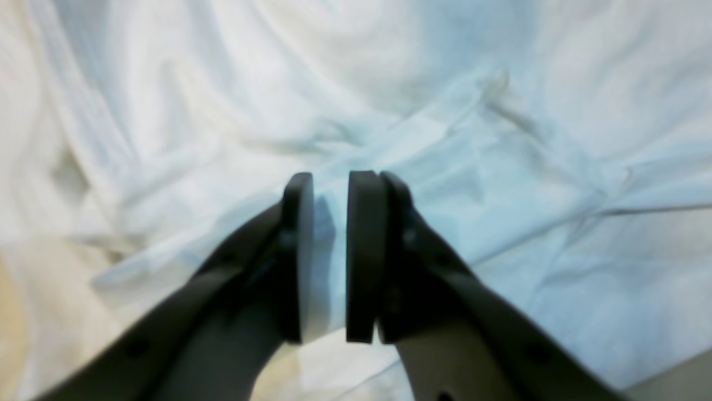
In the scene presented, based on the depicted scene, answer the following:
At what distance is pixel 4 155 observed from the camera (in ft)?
0.45

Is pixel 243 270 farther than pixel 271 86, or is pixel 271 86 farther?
pixel 271 86

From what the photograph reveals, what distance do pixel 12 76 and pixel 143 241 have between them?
0.244 feet

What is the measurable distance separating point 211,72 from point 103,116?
42 mm

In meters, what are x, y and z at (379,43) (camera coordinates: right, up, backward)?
(0.009, 0.064, -0.166)

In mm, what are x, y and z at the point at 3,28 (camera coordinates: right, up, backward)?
(-123, 60, -136)

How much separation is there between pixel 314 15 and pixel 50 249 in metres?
0.13

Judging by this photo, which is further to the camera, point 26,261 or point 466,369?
point 26,261

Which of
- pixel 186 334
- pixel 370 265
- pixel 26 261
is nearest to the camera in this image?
pixel 186 334

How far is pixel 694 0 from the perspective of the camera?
0.20m

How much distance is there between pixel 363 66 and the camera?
16.3cm

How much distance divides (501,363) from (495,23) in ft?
0.54

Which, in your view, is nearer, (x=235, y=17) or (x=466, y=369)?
(x=466, y=369)

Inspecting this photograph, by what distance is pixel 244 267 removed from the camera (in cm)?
8.2

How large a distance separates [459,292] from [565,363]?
0.80 inches

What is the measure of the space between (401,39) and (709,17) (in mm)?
164

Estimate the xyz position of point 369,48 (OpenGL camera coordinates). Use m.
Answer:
(0.005, 0.062, -0.165)

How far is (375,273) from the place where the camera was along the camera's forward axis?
0.316 ft

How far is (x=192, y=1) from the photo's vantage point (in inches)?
5.98

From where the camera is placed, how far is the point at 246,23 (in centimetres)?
15.7

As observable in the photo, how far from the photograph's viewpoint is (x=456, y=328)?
7.3 centimetres

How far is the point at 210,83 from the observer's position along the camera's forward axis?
0.15 m

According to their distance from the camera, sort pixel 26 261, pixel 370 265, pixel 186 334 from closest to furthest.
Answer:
1. pixel 186 334
2. pixel 370 265
3. pixel 26 261
